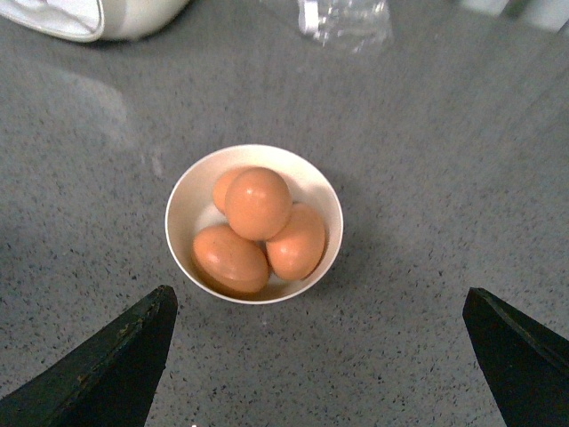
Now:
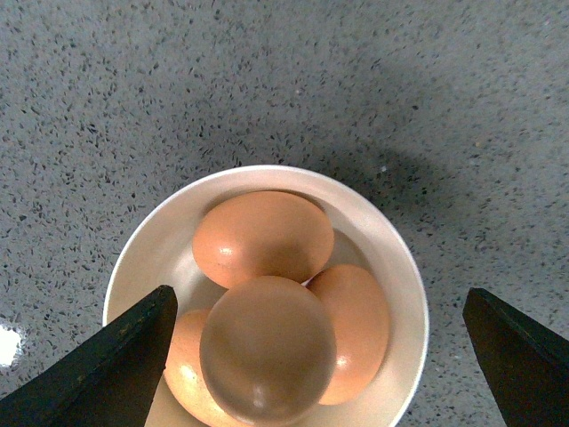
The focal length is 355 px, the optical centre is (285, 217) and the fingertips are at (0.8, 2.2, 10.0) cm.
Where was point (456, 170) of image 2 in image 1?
[358, 177]
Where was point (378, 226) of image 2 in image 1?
[317, 180]
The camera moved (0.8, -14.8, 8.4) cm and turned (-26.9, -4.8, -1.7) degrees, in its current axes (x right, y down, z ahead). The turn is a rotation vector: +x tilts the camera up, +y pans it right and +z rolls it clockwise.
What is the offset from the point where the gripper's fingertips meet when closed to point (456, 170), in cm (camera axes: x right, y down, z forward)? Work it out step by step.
In image 1: (358, 177)
Lens distortion: small
Corrected for the turn = (358, 177) rotated by (26.9, 4.8, 1.7) degrees = (412, -17)
Disparity in y = -17 − 170 = -187 px
Pixels from centre = -17 − 217 = -234 px
Depth = (focal length × move down − pixels from centre × move ahead) / disparity = (355 × (-14.8) − (-234) × 8.4) / (-187) = (-5254 − (-1965.6)) / (-187) = -3288.4 / (-187) = 17.6 cm
Right of the camera = (x − centre x) × depth / focal length = (456 − 285) × 17.6 / 355 = 8.5 cm
Down from the camera = (y − centre y) × depth / focal length = (170 − 217) × 17.6 / 355 = -2.3 cm
Offset = (right, down, depth) − fingertips = (8.5, -2.3, 17.6) − (0.8, 2.2, 10.0) = (7.7, -4.5, 7.6) cm
Would the fingertips close on that exact spot? no
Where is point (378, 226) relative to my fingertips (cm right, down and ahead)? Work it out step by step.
In image 1: (317, 180)
Lens distortion: small
Corrected for the turn = (317, 180) rotated by (26.9, 4.8, 1.7) degrees = (361, -12)
Disparity in y = -12 − 226 = -238 px
Pixels from centre = -12 − 217 = -229 px
Depth = (focal length × move down − pixels from centre × move ahead) / disparity = (355 × (-14.8) − (-229) × 8.4) / (-238) = (-5254 − (-1923.6)) / (-238) = -3330.4 / (-238) = 14.0 cm
Right of the camera = (x − centre x) × depth / focal length = (378 − 285) × 14.0 / 355 = 3.7 cm
Down from the camera = (y − centre y) × depth / focal length = (226 − 217) × 14.0 / 355 = 0.4 cm
Offset = (right, down, depth) − fingertips = (3.7, 0.4, 14.0) − (0.8, 2.2, 10.0) = (2.9, -1.8, 4.0) cm
Would the fingertips close on that exact spot? no
